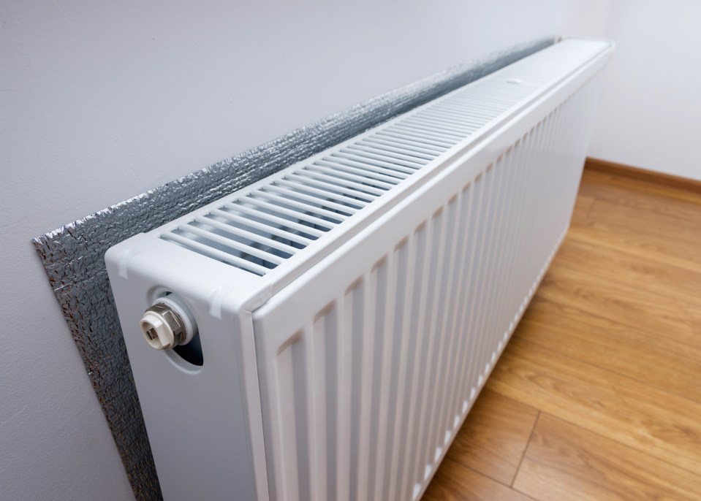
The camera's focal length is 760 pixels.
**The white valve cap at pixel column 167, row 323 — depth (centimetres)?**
Approximately 63.0 cm

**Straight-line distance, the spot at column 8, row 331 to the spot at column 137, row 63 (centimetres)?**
Approximately 25.8 cm

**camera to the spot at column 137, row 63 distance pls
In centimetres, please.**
Approximately 68.0 cm

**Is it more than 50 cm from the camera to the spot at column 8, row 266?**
Yes

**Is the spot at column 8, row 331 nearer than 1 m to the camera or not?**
Yes

